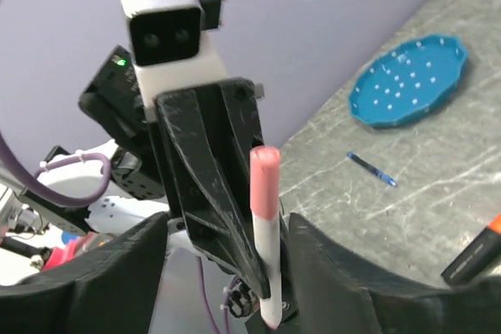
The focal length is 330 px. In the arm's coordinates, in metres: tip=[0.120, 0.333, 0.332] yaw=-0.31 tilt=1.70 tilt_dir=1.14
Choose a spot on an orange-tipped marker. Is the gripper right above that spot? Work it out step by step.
Orange-tipped marker: at (476, 254)
Going straight down, the gripper lands at: (259, 245)
Offset right in the image ~ 0.067 m
Offset up in the image ~ 0.114 m (as if seen from straight overhead; perspective puts the point's pixel below the landing spot)
Image right, in the arm's axes = (cos(yaw), sin(yaw)) = (cos(-0.31), sin(-0.31)) = (0.952, -0.305)
Image up, in the arm's axes = (-sin(yaw), cos(yaw)) = (0.305, 0.952)
Move = offset right * image right + offset up * image up = 0.067 * (0.952, -0.305) + 0.114 * (0.305, 0.952) = (0.099, 0.088) m
Goal = tip + move = (0.120, 0.333) + (0.099, 0.088) = (0.219, 0.421) m
Length of the move = sqrt(0.099**2 + 0.088**2) = 0.132 m
Lined up (within 0.02 m)? 0.132 >= 0.02, so no
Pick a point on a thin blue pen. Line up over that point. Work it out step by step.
Thin blue pen: at (371, 169)
Going straight down, the gripper lands at: (259, 245)
Offset right in the image ~ 0.009 m
Offset up in the image ~ 0.310 m
Image right, in the arm's axes = (cos(yaw), sin(yaw)) = (cos(-0.31), sin(-0.31)) = (0.952, -0.305)
Image up, in the arm's axes = (-sin(yaw), cos(yaw)) = (0.305, 0.952)
Move = offset right * image right + offset up * image up = 0.009 * (0.952, -0.305) + 0.310 * (0.305, 0.952) = (0.103, 0.292) m
Goal = tip + move = (0.120, 0.333) + (0.103, 0.292) = (0.223, 0.625) m
Length of the move = sqrt(0.103**2 + 0.292**2) = 0.310 m
Lined up before moving (within 0.02 m)? 0.310 >= 0.02, so no
